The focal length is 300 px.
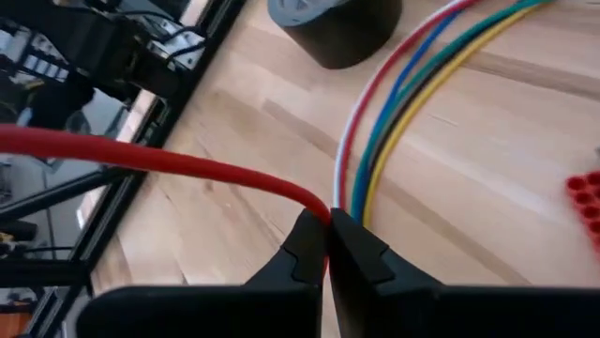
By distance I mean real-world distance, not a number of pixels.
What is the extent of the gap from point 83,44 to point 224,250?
29.5cm

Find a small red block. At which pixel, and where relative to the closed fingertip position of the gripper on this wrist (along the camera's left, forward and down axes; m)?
(585, 192), offset (-0.142, 0.051, -0.005)

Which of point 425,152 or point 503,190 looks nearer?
point 503,190

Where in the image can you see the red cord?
[314,208]

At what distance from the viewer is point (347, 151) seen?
273 mm

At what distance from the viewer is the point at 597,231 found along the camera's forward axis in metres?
0.156

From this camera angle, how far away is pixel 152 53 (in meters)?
0.422

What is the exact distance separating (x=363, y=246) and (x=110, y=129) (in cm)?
277.0

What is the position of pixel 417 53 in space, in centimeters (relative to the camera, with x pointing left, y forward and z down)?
(-10.0, 25.5, -9.5)

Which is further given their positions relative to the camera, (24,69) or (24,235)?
(24,235)

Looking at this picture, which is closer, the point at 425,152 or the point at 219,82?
the point at 425,152

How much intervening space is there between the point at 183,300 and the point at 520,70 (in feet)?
0.833

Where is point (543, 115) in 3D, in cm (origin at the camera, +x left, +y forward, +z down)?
(-15.7, 19.4, -3.3)

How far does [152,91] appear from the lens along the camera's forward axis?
1.451 ft

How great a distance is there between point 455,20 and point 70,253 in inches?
25.90

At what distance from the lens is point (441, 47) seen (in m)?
0.246

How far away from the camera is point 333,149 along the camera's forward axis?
0.286 m

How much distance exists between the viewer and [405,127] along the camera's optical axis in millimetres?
247

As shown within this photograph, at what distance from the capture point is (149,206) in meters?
0.464

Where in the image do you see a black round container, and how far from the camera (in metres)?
(334, 23), 0.243 metres

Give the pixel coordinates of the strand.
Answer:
[141, 154]
